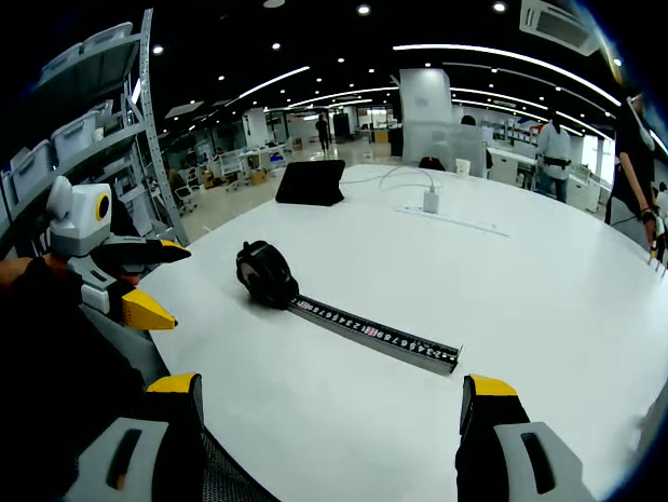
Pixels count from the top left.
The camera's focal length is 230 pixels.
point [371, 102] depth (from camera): 4751 mm
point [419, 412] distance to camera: 161 mm
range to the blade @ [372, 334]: 239 mm
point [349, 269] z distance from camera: 368 mm
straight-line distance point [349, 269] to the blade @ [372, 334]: 144 mm
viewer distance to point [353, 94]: 4621 mm
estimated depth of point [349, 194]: 708 mm
